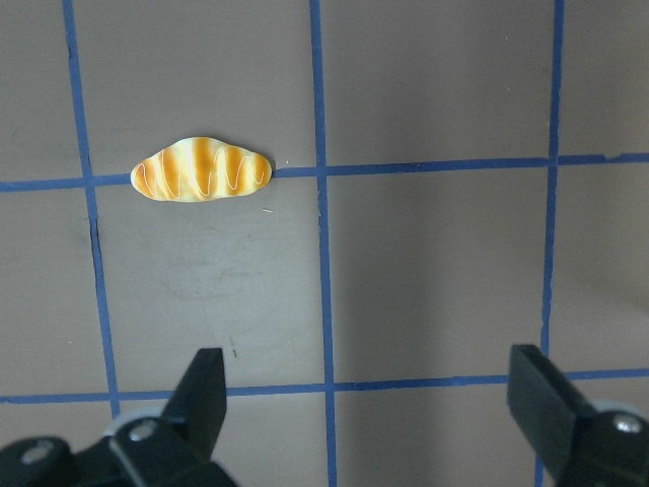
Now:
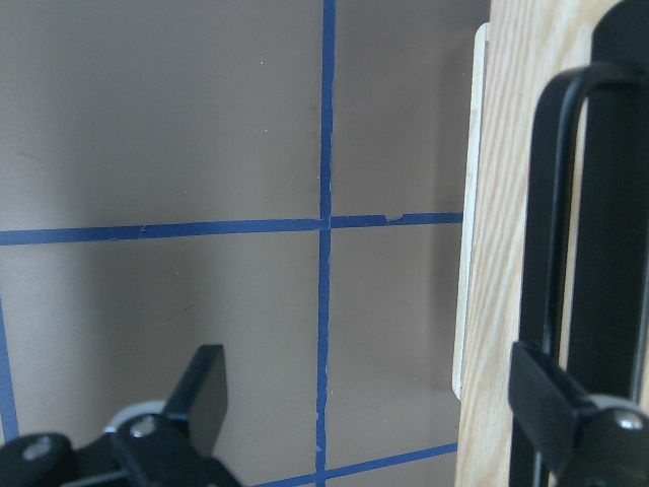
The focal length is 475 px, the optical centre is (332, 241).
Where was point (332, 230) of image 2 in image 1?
[558, 167]
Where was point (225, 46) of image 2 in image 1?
[481, 28]
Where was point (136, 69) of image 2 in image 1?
[420, 51]
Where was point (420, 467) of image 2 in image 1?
[634, 385]
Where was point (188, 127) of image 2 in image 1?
[452, 89]
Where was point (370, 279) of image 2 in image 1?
[590, 209]
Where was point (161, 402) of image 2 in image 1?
[423, 297]
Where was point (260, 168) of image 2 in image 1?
[503, 118]
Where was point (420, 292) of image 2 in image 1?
[635, 223]
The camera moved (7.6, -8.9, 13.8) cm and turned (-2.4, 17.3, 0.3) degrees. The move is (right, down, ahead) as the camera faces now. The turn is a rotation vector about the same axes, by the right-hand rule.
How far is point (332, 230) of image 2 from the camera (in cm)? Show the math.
Same point in image 1: (558, 167)
Lens distortion: small
With the camera's turn undone = (558, 167) rotated by (2.4, -17.3, -0.3) degrees = (401, 153)
Parallax in y = 153 - 230 = -77 px
Pixels from centre = 153 - 241 = -88 px
Depth = (focal length * move down - pixels from centre * move ahead) / parallax = (475 * (-8.9) - (-88) * 13.8) / (-77) = (-4227.5 - (-1214.4)) / (-77) = -3013.1 / (-77) = 39.1 cm
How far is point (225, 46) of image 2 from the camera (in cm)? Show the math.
Same point in image 1: (481, 28)
Lens distortion: small
With the camera's turn undone = (481, 28) rotated by (2.4, -17.3, -0.3) degrees = (333, 14)
Parallax in x = 333 - 225 = 108 px
Pixels from centre = 333 - 332 = 1 px
Depth = (focal length * move right - pixels from centre * move ahead) / parallax = (475 * 7.6 - 1 * 13.8) / 108 = (3610 - 13.8) / 108 = 3596.2 / 108 = 33.3 cm
